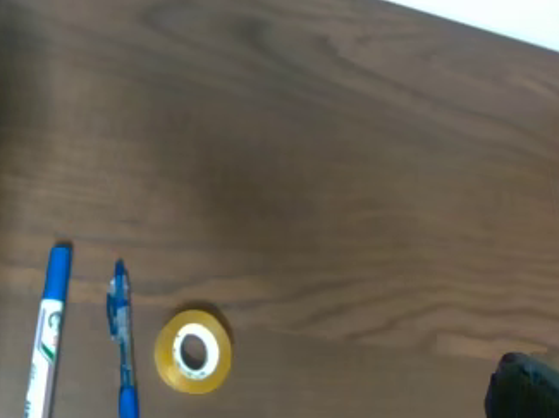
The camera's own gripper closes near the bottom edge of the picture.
the marker seen at x=50, y=319 lateral position vs fingertips:
left 11.2 centimetres
fingertips → the yellow tape roll seen at x=191, y=377:
31.2 centimetres
end effector lateral offset to the blue pen seen at x=119, y=312:
left 6.9 centimetres
jaw tips to the marker seen at x=50, y=319 forward along the gripper's axis:
24.0 centimetres
